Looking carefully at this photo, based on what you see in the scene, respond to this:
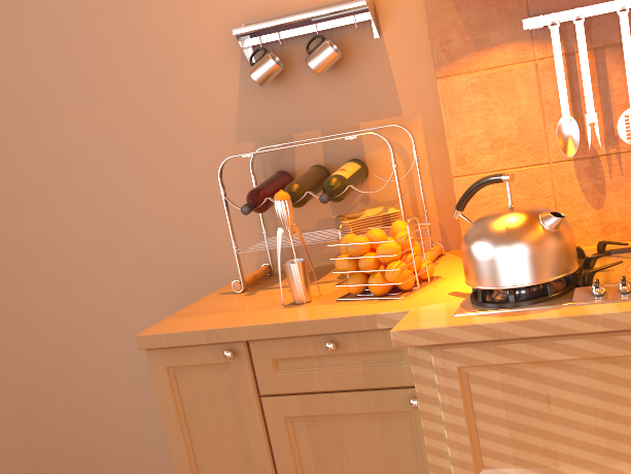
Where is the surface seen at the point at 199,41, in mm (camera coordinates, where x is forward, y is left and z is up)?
(2746, 341, 572)

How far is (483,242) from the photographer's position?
186 cm

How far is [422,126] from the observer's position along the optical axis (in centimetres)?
254

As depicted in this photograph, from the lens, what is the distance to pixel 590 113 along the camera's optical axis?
2.18 m

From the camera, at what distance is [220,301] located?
8.24ft

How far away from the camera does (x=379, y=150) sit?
8.55 feet

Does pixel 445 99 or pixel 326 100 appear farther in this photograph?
pixel 326 100

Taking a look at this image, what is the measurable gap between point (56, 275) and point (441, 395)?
5.60ft

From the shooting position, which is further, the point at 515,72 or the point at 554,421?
the point at 515,72

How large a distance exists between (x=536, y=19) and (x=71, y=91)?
1503 millimetres

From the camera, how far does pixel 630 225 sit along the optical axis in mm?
2242

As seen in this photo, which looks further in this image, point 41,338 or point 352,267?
point 41,338

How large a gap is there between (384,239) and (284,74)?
704mm

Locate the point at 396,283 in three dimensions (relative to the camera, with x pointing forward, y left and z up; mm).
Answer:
(2122, -190, -110)

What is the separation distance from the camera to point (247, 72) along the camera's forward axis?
2.71m

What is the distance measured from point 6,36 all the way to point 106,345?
41.3 inches

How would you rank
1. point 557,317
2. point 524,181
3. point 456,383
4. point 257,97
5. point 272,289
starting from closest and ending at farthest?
point 557,317 → point 456,383 → point 524,181 → point 272,289 → point 257,97

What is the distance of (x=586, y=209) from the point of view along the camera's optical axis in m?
2.27

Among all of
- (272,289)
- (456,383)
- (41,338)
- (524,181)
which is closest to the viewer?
(456,383)

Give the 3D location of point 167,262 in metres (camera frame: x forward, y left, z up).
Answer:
(2.95, 0.47, -0.08)

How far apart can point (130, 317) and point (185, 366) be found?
824mm

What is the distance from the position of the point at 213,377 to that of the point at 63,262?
1.06 meters

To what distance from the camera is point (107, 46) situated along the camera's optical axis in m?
2.87
